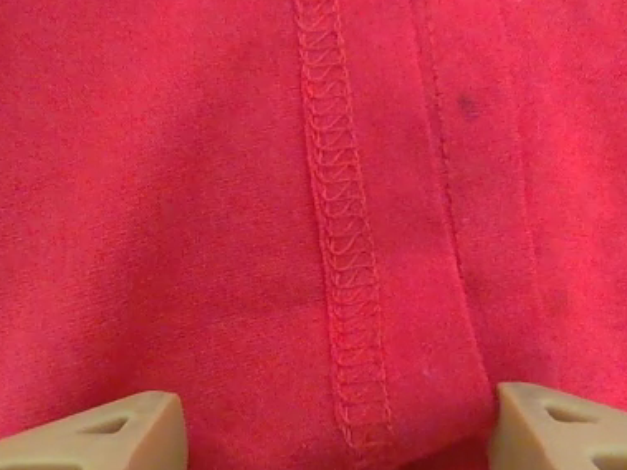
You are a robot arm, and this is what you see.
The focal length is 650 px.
(1) does the camera sit more than 2.9 inches from point (336,224)
Return a boolean.
Solution: true
(2) How far off is point (30,207) from whoever took this picture, in inches? Round it. Tell me briefly.
Solution: Somewhere near 4 inches.
(3) Kindly provide the distance between point (467,441) and point (318,129). Give it in inches. Round it. Tell me briefly.
Solution: That's roughly 2 inches.
(4) Checking: how far is point (467,441) from my camera right now, in inches? Round it. Tell me briefly.
Solution: About 4 inches.
(5) Distance from point (30,207) to point (336,224), in inches? Round it. Tell me briefly.
Solution: They're about 2 inches apart.
(6) How much distance separates the camera from point (609,391), in inches? Round it. Tell me briefly.
Solution: It's 4 inches away.
